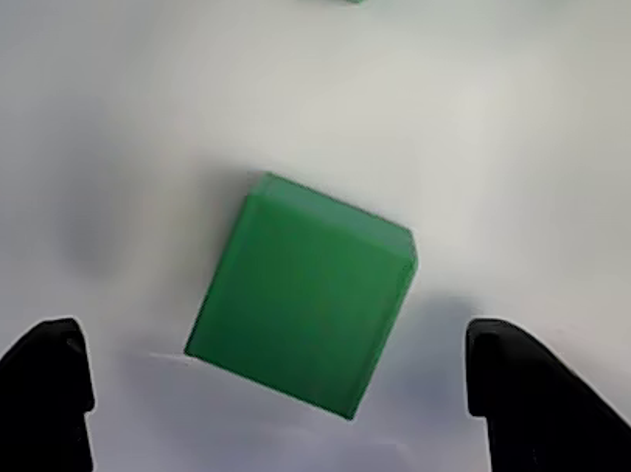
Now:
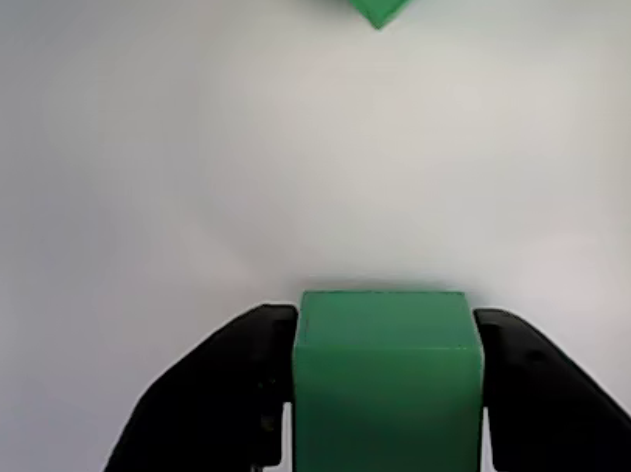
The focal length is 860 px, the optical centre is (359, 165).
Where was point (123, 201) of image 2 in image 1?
[73, 122]
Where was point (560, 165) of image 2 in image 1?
[478, 173]
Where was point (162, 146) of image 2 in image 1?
[121, 79]
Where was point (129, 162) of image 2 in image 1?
[88, 87]
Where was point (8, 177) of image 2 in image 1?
out of view
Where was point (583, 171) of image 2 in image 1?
[498, 183]
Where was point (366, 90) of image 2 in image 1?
[316, 67]
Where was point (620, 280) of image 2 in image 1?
[515, 293]
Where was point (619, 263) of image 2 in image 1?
[516, 276]
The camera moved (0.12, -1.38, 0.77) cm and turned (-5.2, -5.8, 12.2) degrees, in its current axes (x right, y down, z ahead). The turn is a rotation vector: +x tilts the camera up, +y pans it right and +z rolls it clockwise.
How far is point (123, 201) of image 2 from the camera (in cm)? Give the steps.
Same point in image 1: (73, 122)
Lens distortion: too large to triangulate
Depth ≈ 11.0 cm
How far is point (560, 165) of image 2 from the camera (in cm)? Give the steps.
Same point in image 1: (478, 173)
Lens distortion: small
Corrected for the turn = (478, 173) rotated by (5.2, 5.8, -12.2) degrees = (559, 59)
Parallax in y = 59 - 165 = -106 px
Pixels from centre = 59 - 165 = -106 px
Depth = (focal length · move down - pixels from centre · move ahead) / parallax = (860 · (-1.38) - (-106) · 0.77) / (-106) = (-1186.8 - (-81.62)) / (-106) = -1105.18 / (-106) = 10.4 cm
